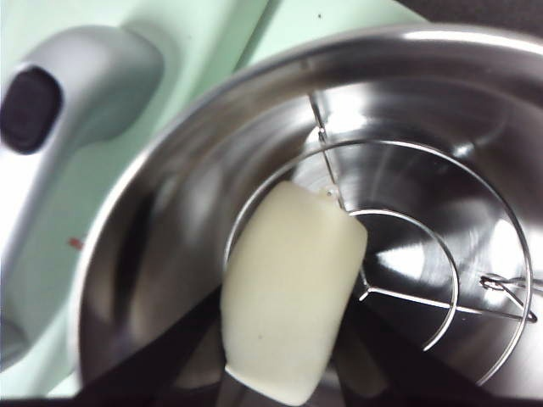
Question: Give me the range from the camera to the smooth plain bun at pixel 293,298. Tell me briefly.
Answer: Roughly 9.1 cm from the viewpoint.

Question: Point 182,191 from the smooth plain bun at pixel 293,298, distance? Tell me briefly.
Answer: Close to 4.2 cm.

Question: Out of point 192,146 and point 17,363, which one is the farther away? Tell me briefly.
Answer: The more distant is point 17,363.

Question: Checking: how far is point 283,98 from point 96,242? Tell me briefly.
Answer: It comes to 5.8 cm.

Question: If I'm looking through this camera, how far away is point 96,242? Tell me briefly.
Answer: Maybe 8.8 cm.

